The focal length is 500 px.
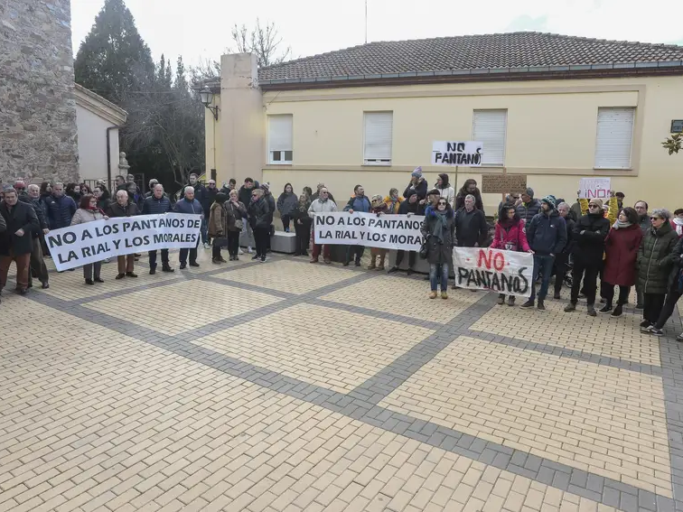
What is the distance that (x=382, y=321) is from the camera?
7.79m

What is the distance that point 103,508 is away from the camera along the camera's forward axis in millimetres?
3347

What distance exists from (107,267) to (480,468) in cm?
1009

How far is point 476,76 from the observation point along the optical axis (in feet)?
53.6

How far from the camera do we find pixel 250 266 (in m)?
12.1

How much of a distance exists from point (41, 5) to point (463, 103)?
13.2m

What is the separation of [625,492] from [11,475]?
4.52 metres

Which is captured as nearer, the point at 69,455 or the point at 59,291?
the point at 69,455

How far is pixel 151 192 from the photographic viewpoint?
11423mm

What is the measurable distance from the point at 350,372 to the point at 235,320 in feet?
8.42

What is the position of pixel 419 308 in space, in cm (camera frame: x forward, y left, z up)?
(861, -133, -89)

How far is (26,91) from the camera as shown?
47.0 ft

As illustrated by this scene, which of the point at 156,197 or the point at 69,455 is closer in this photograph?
the point at 69,455

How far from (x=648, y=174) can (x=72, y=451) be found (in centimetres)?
1651

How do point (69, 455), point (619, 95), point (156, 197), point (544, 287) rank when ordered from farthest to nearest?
point (619, 95), point (156, 197), point (544, 287), point (69, 455)

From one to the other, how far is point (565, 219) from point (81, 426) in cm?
784

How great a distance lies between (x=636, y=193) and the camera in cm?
1545

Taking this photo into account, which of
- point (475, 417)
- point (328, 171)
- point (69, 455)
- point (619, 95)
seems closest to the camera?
point (69, 455)

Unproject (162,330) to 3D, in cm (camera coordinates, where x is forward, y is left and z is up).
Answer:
(706, 254, -105)

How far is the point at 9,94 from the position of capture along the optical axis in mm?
13887

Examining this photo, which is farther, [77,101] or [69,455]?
[77,101]

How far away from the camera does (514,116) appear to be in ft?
53.1

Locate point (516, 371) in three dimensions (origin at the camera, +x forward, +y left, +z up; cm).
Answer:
(595, -205, -136)
